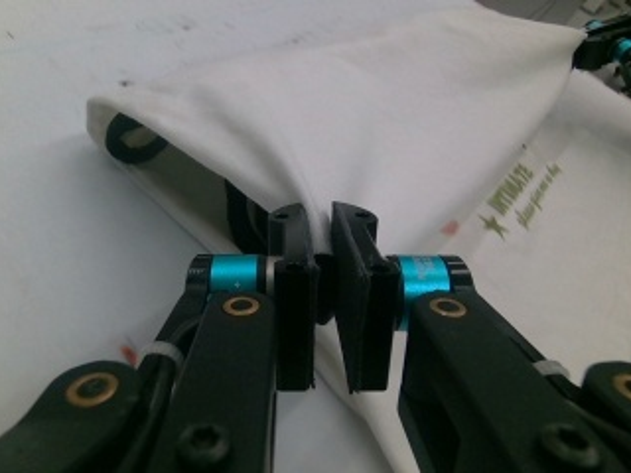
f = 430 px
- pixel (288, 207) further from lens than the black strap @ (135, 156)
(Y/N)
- N.
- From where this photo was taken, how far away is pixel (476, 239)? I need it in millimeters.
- 222 mm.
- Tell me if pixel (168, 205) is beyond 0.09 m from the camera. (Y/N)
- Y.
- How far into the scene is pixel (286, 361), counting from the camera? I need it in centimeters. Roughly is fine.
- 9 cm.
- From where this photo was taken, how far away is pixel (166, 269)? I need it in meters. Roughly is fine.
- 0.14 m.
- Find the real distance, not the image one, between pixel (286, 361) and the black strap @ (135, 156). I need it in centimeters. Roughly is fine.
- 12 cm.
